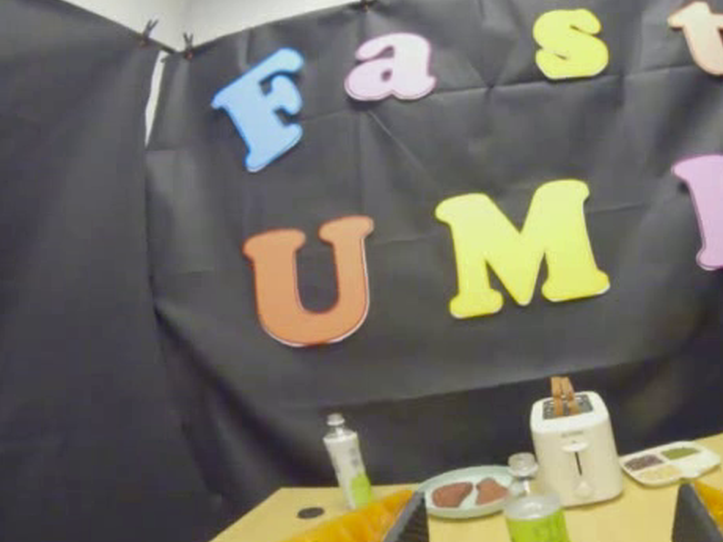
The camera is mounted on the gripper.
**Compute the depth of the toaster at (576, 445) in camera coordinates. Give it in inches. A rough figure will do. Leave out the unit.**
26

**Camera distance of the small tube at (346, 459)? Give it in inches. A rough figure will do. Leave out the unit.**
33

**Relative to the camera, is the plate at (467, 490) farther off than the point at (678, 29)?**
no

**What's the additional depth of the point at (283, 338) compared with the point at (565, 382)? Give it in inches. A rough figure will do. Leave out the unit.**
15

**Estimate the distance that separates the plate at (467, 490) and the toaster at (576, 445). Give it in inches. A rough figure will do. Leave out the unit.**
10

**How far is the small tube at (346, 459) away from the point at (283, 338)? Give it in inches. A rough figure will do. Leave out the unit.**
15

